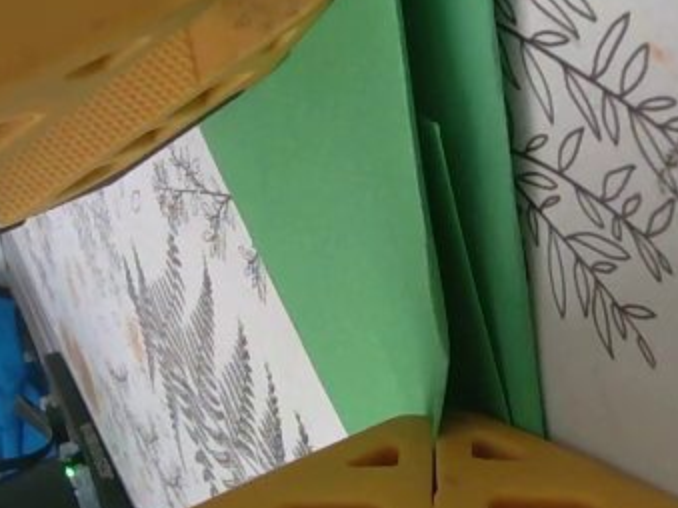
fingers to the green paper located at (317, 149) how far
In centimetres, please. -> 4.1
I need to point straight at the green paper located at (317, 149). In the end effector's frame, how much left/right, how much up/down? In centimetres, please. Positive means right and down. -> [-1.6, -2.9]
